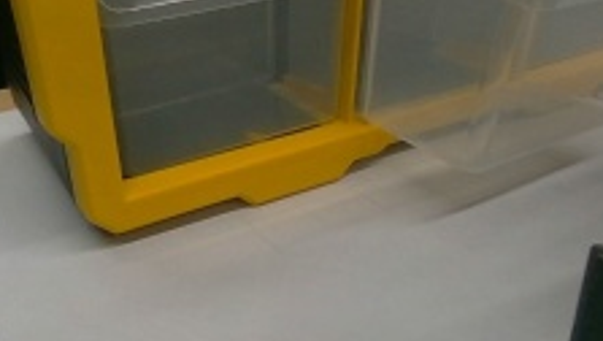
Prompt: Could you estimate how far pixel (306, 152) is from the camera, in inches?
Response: 11.1

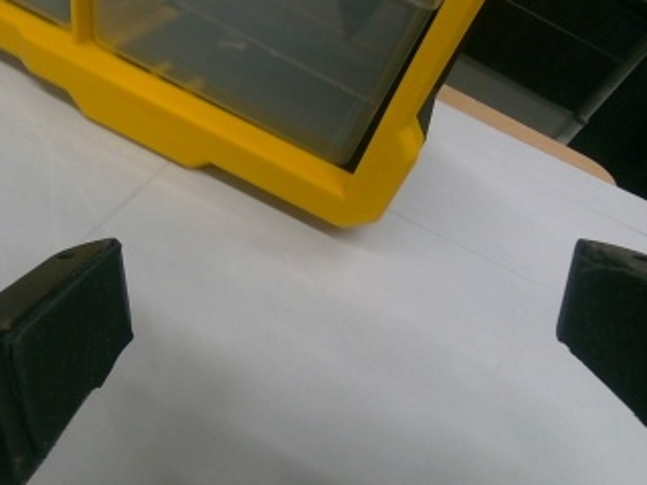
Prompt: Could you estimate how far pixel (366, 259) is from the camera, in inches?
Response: 7.2

